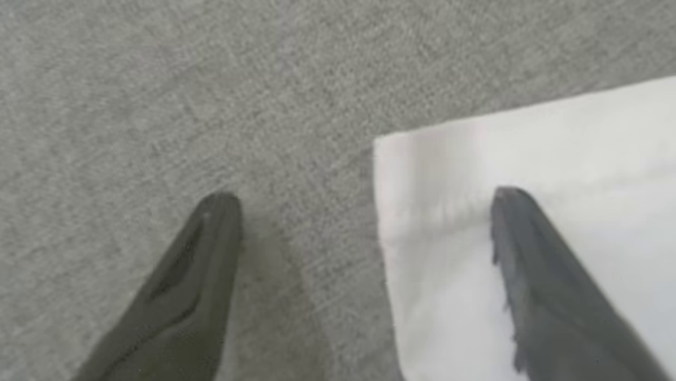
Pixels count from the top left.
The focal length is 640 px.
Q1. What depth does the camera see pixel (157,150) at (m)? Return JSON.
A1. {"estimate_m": 0.115}

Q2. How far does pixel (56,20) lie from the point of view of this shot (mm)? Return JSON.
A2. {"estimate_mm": 123}

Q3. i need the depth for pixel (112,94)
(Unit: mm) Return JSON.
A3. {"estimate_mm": 118}

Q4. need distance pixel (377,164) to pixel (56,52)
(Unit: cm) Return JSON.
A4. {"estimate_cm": 6.6}

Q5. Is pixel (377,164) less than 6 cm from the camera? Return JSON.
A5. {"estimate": false}

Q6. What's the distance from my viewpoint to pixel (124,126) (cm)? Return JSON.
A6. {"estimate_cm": 11.6}

